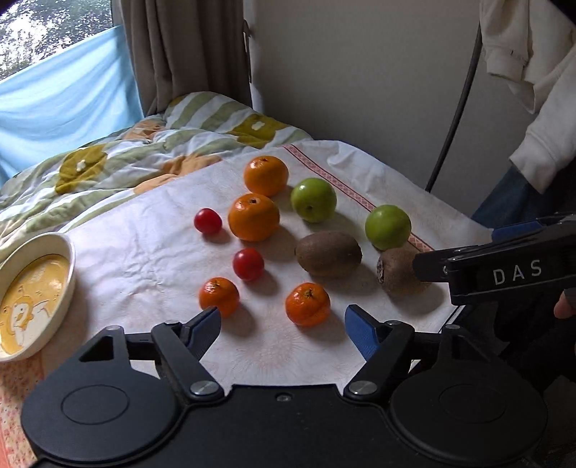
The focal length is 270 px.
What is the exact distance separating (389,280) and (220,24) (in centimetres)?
148.9

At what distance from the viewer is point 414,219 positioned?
31.8 cm

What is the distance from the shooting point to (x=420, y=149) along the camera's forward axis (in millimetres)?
733

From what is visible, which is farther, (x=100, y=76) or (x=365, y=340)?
(x=100, y=76)

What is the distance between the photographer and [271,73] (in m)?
1.13

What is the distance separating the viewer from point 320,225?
12.95 inches

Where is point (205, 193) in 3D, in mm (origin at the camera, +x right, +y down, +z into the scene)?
(-116, -84, 377)

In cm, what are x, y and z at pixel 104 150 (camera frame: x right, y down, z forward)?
(-65.3, -36.4, 76.7)

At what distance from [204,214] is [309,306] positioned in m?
0.17

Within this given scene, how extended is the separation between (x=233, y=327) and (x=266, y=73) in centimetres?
134.6

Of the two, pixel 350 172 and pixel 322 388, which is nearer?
pixel 322 388

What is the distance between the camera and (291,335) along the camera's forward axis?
0.755 feet

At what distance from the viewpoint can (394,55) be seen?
62.2cm

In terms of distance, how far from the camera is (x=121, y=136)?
3.304 feet

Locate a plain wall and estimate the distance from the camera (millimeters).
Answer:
(360, 72), 761 millimeters

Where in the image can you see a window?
(54, 32)

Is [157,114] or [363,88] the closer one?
[363,88]

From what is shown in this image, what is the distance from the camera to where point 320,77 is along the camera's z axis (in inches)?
36.04

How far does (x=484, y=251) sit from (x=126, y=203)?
1.451 feet
